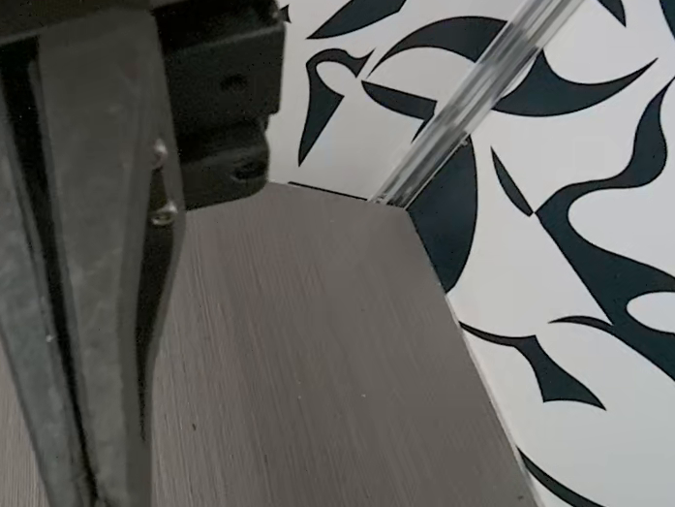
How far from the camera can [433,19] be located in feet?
2.69

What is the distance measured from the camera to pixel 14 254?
0.315 feet

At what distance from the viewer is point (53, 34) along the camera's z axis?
104 millimetres

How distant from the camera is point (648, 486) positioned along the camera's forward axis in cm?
69.5

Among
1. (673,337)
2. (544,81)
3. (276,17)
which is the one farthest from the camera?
(544,81)

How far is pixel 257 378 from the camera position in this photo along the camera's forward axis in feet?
2.05

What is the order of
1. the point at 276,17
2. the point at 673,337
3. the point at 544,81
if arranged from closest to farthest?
the point at 276,17 → the point at 673,337 → the point at 544,81

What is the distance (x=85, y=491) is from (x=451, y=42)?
0.81 m

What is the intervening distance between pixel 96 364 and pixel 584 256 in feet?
2.38

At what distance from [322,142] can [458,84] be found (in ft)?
0.56

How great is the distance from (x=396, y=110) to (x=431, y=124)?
0.167 ft

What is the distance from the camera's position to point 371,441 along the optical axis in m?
0.66

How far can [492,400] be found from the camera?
0.81 meters

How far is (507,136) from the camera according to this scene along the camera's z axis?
871mm

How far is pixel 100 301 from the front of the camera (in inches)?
3.88

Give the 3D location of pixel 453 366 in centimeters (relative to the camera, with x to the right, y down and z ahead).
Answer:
(10.7, 11.3, 78.8)

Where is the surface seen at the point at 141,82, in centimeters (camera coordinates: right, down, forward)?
(-3.3, -2.7, 10.6)

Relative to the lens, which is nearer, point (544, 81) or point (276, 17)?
point (276, 17)

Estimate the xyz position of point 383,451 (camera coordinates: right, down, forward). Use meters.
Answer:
(0.032, 0.169, 0.655)

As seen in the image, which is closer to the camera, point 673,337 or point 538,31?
point 673,337

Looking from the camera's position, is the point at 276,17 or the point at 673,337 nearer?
the point at 276,17

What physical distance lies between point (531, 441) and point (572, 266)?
6.78 inches

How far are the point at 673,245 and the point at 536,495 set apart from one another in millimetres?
249
